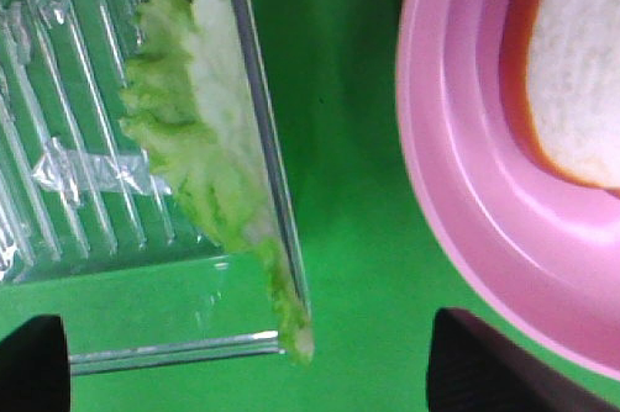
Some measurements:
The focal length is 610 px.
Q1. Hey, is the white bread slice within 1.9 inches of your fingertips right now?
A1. no

